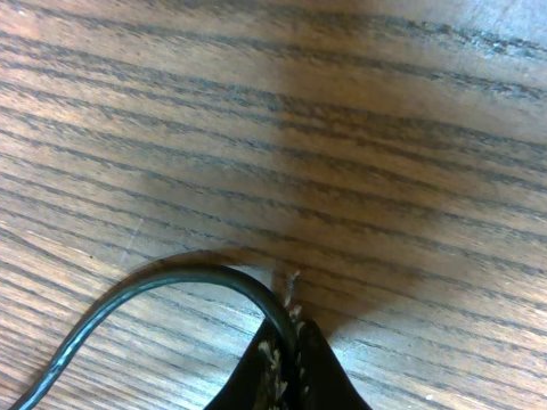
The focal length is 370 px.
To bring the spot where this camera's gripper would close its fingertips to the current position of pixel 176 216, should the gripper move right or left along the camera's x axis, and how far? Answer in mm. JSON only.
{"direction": "left", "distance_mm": 28}

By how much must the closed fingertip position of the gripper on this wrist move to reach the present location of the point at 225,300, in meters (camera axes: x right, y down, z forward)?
(-0.017, -0.010, 0.001)

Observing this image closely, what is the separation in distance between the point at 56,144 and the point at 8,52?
20mm

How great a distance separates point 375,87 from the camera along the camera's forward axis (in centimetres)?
7.1

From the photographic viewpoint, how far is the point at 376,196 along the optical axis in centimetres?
7.9

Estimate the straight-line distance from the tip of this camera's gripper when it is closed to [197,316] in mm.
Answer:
25

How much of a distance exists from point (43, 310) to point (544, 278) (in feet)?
0.428

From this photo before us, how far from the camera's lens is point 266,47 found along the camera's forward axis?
7.2 cm

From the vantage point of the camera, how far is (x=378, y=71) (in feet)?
0.229

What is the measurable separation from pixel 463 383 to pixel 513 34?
8.3cm

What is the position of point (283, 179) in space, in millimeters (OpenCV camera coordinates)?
(2, -6, 81)

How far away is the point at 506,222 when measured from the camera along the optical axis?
0.250 feet

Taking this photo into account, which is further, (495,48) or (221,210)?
(221,210)

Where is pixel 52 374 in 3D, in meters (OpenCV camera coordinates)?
(-0.068, 0.052, 0.117)

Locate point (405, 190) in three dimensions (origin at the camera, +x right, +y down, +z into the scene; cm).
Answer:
(2.8, -0.3, 7.7)

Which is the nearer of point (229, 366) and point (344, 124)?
point (344, 124)

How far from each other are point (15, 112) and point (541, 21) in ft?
0.357

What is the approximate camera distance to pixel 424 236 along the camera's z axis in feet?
0.264

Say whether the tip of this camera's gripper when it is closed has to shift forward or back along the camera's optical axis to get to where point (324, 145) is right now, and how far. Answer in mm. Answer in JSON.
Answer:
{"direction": "back", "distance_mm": 18}

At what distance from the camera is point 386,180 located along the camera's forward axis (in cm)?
7.7

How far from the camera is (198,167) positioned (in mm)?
84

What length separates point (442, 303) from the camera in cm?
8.6

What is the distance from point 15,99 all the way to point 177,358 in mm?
77
